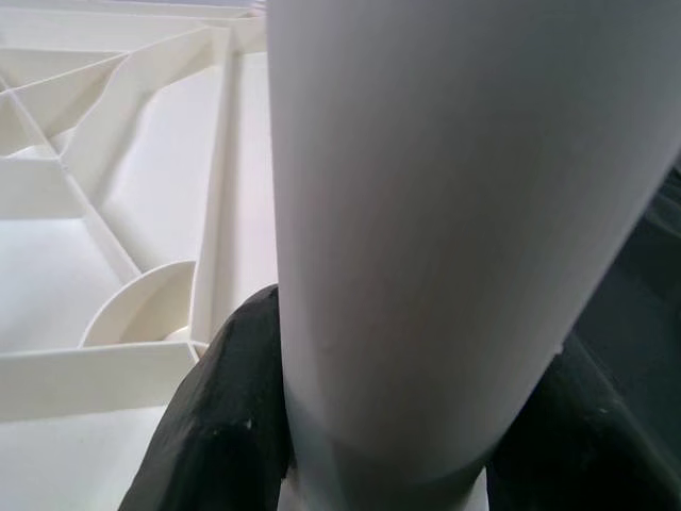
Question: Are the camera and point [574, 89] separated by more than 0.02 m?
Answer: Yes.

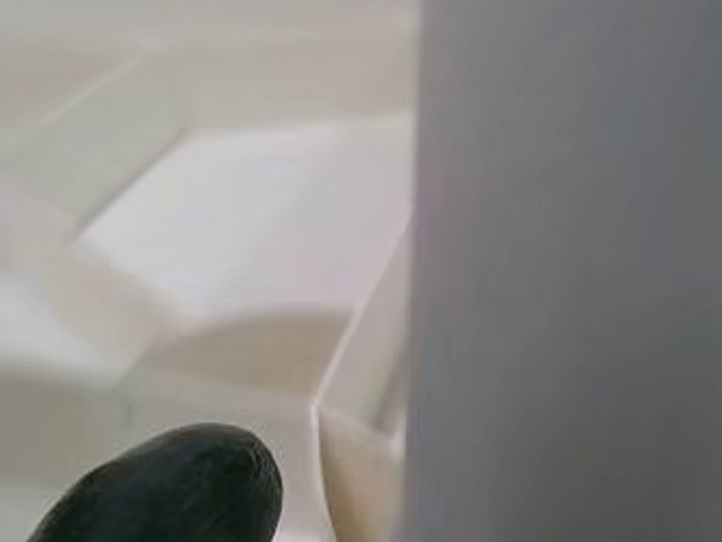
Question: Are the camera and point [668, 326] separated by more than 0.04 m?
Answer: Yes.

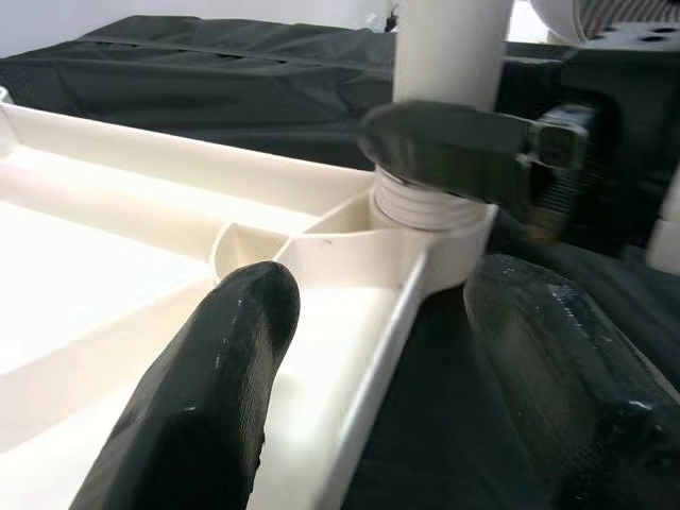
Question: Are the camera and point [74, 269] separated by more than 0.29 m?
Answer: No.

